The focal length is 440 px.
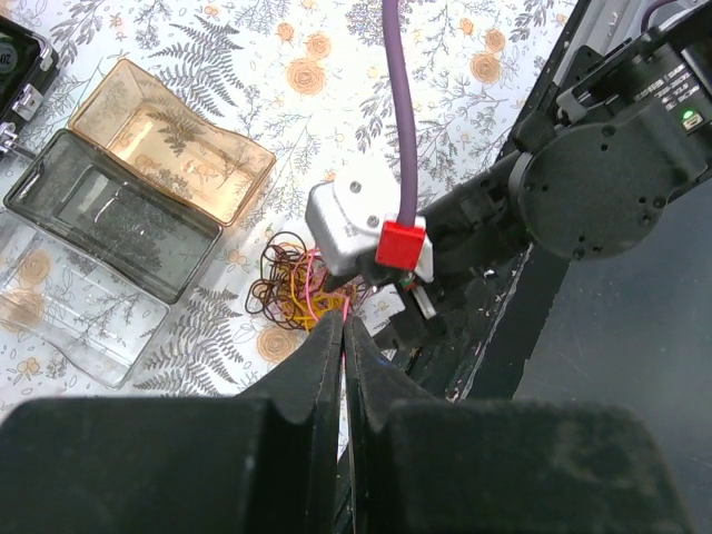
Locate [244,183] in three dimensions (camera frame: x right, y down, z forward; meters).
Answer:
(-0.107, -0.091, 0.452)

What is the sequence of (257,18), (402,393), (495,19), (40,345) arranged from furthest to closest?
(495,19)
(257,18)
(40,345)
(402,393)

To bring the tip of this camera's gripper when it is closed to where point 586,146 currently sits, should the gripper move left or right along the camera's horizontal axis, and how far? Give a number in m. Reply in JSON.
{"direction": "right", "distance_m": 0.097}

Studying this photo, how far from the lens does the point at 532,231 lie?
0.187 m

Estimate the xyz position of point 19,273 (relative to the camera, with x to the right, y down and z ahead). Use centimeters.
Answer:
(-30.6, 0.2, 40.2)

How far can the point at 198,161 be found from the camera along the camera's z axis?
1.462 feet

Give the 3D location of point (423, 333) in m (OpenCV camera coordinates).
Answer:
(0.042, 0.035, 0.243)

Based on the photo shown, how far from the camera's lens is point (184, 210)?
0.437 meters

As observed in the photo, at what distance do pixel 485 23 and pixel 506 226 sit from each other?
40.1cm

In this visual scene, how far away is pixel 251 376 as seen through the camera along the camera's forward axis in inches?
17.06

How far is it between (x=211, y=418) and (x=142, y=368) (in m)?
0.432

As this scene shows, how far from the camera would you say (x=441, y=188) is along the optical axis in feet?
1.627

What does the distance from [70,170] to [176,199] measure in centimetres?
12.7

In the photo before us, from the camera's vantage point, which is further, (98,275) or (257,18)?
(257,18)

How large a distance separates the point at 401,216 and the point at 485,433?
149mm

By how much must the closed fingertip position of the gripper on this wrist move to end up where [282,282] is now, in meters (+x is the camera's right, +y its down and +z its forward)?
(-0.065, -0.007, 0.296)

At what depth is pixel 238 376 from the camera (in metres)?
0.431

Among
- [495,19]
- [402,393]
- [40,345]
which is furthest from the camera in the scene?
[495,19]

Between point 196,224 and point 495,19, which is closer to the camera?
point 196,224

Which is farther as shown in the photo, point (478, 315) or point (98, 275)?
point (478, 315)

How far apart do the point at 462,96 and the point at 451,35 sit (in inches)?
3.07

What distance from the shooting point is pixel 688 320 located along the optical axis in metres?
0.542

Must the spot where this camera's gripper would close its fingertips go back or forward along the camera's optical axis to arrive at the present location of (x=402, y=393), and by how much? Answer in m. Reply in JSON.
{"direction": "back", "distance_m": 0.068}

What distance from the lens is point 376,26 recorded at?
0.503m

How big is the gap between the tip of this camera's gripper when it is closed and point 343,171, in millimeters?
87

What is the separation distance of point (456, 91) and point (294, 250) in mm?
272

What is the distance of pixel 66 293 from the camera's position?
0.408 meters
